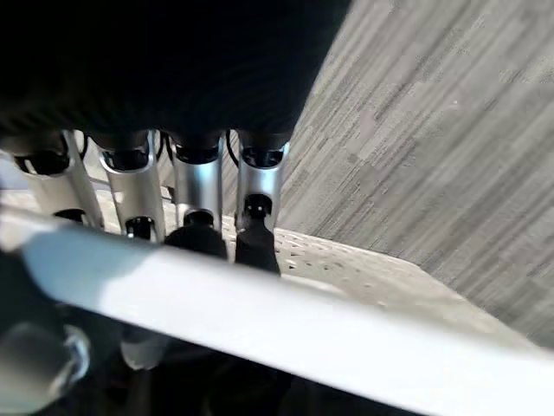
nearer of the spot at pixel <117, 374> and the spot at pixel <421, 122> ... The spot at pixel <117, 374>
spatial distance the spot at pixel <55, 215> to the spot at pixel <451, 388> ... 12.5 centimetres
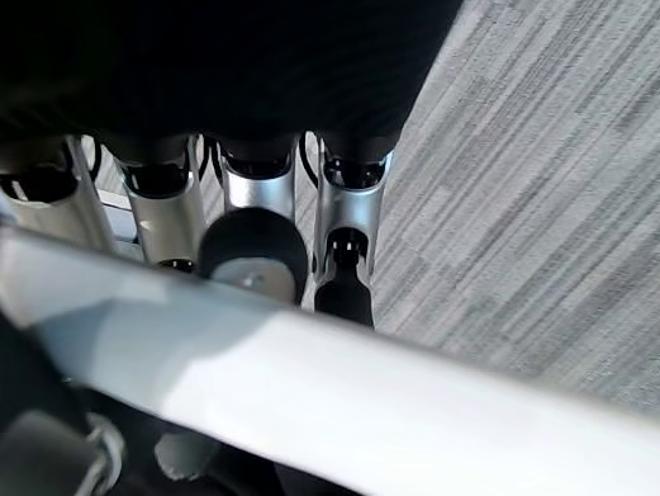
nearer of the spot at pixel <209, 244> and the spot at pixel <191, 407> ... The spot at pixel <191, 407>
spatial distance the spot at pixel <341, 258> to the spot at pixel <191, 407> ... 7.2 centimetres
